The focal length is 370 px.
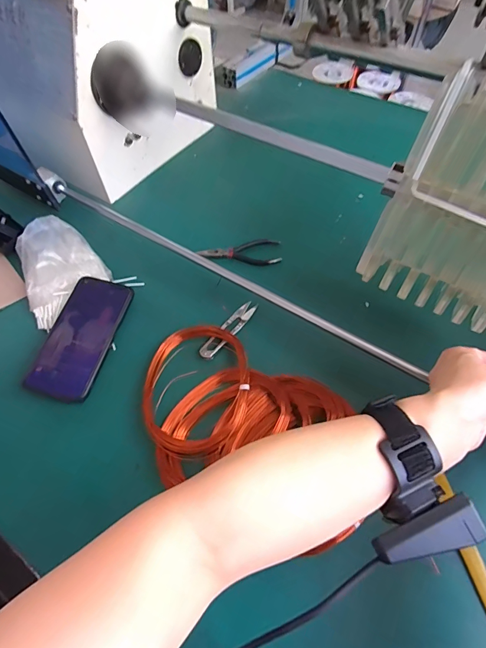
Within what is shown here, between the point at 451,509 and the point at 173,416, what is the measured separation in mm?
276

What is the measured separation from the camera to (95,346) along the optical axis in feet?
1.513

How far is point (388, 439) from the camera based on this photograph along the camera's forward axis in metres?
0.243

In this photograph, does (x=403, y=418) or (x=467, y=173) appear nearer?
(x=403, y=418)

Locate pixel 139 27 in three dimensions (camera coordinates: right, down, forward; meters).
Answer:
(-0.151, -0.431, 0.533)

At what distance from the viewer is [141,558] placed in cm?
18.1

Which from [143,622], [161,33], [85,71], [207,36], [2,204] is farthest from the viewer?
[2,204]

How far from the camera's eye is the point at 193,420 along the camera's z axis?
16.17 inches

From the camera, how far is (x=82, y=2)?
453 millimetres

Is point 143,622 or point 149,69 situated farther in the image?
point 149,69

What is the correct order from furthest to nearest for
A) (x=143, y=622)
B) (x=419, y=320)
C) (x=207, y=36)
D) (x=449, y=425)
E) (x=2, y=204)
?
(x=2, y=204)
(x=207, y=36)
(x=419, y=320)
(x=449, y=425)
(x=143, y=622)

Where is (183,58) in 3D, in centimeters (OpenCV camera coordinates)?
(-10.0, -44.8, 61.7)

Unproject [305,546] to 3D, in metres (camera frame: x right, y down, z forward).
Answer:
(0.040, 0.143, 0.234)

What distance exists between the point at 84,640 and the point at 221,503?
0.081 m

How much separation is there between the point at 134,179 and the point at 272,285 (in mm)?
333

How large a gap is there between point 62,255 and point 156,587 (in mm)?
484

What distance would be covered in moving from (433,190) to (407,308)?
15.9cm

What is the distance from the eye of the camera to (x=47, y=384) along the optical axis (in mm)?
440

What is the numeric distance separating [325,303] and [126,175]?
411 millimetres

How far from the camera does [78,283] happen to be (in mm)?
500

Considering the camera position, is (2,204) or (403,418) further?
(2,204)

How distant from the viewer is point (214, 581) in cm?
20.3

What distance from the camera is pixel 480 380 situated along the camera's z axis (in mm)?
270
